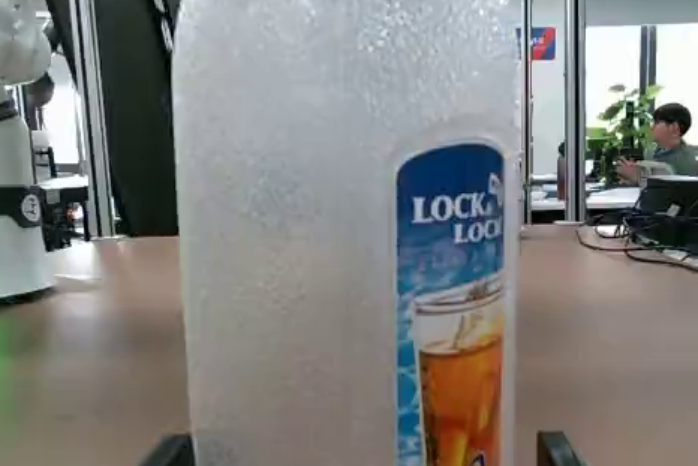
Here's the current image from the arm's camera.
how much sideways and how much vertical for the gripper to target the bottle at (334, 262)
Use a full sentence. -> Getting the TCP in line with the bottle at (334, 262) takes 0.5 cm to the left and 5.3 cm up.
